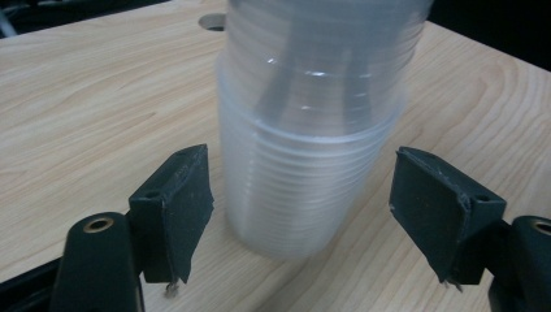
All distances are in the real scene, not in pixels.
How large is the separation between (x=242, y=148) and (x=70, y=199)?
13.6cm

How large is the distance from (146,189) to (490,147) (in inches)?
10.59

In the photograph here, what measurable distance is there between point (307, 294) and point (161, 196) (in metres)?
0.110

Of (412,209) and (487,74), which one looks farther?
(487,74)

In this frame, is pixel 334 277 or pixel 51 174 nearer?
pixel 334 277

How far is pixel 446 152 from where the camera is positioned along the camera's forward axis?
0.225 metres

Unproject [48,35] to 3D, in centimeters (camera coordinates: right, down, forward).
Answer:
(-23.6, -12.5, 29.1)

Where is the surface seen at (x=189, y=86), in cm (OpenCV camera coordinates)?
(-7.8, -6.3, 25.4)

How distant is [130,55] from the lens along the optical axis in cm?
27.9

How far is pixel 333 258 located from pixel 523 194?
0.156 m

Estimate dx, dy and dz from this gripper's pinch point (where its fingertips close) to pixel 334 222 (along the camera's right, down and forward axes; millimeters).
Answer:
(20, 26, 29)

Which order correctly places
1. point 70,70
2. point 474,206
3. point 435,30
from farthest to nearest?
point 435,30 → point 70,70 → point 474,206

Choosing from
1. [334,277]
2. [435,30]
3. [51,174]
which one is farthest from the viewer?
[435,30]

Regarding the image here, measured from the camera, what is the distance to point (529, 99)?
0.289 metres

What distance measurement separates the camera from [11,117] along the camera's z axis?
0.695 feet

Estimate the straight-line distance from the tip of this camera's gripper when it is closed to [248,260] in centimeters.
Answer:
7.0

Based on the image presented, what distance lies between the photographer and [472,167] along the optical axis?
0.714ft

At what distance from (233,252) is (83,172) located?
115mm

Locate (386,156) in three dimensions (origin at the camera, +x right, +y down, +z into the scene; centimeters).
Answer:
(8.6, 0.0, 21.7)

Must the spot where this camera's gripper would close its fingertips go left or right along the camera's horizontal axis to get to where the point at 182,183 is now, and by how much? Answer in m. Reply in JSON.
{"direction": "left", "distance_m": 0.035}

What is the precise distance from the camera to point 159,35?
309mm

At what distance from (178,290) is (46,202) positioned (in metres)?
0.101

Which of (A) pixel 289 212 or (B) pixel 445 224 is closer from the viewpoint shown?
(B) pixel 445 224

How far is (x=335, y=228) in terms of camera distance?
15.7 centimetres

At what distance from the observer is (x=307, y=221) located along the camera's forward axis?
12.3 cm

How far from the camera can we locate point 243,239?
0.510 feet

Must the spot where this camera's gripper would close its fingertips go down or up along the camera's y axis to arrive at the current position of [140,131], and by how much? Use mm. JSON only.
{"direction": "up", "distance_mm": 26}
